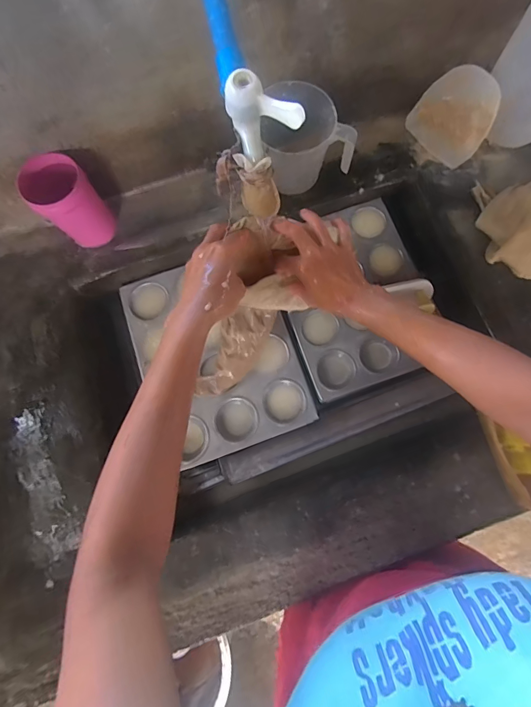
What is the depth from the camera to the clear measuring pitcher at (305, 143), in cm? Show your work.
Opposite edges: (300, 80), (300, 194)
Actual size across the line of sight ~ 18.8 cm
Size in the image = 194 - 80 = 114 px
Focal length ~ 380 px
Depth = focal length * actual size / size in the image = 380 * 18.8 / 114 = 62.7 cm
